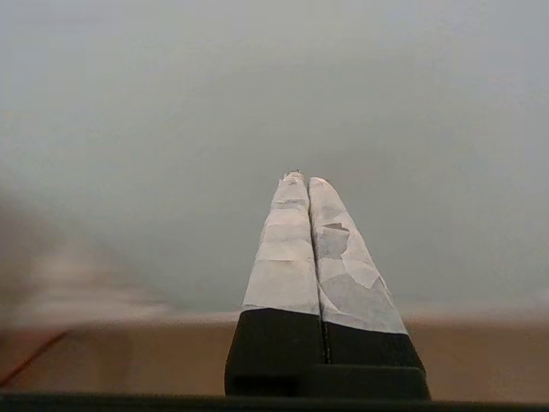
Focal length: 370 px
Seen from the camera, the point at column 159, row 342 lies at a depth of 91 cm.
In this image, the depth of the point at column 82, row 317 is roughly 90 cm.
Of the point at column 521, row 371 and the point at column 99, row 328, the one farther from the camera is the point at column 99, row 328.
